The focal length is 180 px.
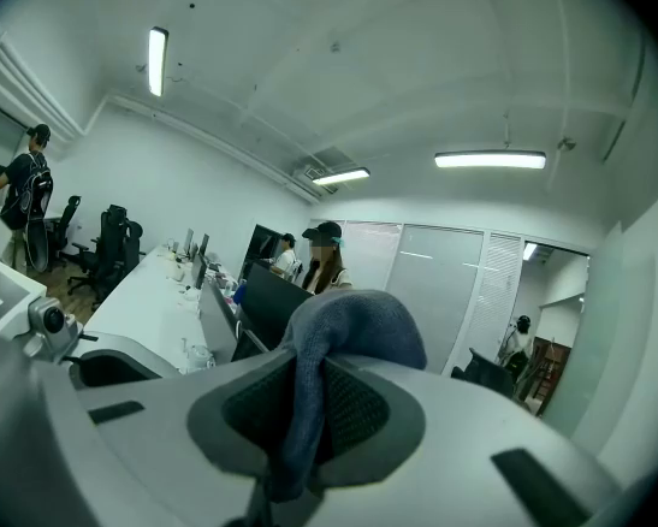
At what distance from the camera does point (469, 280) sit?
6.573 ft

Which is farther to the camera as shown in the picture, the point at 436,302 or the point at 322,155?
the point at 322,155

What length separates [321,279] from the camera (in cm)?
102.8

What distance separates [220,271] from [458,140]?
4.18 m

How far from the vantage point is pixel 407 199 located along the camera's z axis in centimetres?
286.1

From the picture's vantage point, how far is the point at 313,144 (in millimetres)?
3102

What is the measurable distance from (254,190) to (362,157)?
2366 millimetres

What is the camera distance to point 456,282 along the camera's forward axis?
6.955 feet

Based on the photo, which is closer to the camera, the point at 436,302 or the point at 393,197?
the point at 436,302

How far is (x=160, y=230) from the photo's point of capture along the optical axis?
2.49m

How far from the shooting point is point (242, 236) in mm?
3631

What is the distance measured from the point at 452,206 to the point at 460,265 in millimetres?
862

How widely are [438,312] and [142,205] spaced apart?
4.98 meters

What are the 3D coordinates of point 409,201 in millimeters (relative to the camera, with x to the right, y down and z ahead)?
(1339, -1010, 2822)

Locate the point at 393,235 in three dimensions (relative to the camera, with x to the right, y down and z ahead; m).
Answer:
(1.066, -0.459, 2.906)

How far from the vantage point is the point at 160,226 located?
2474 mm

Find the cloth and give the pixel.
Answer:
(353, 319)
